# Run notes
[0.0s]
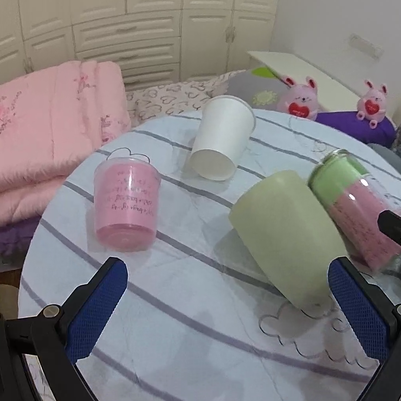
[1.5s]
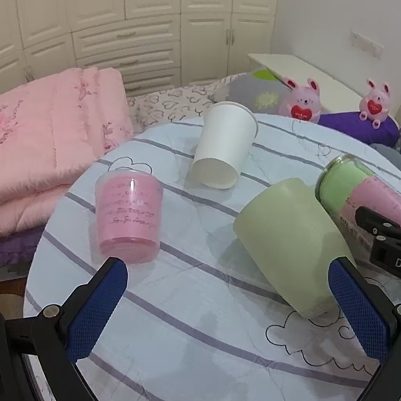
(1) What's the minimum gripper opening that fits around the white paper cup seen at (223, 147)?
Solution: about 0.059 m
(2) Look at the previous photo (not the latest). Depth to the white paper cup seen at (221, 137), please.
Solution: about 0.258 m
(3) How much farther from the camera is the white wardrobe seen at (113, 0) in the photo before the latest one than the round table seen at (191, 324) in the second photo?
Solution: 0.947 m
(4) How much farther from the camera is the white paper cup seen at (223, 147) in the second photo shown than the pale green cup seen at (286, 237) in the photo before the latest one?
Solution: 0.084 m
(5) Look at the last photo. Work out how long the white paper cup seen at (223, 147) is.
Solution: about 0.106 m
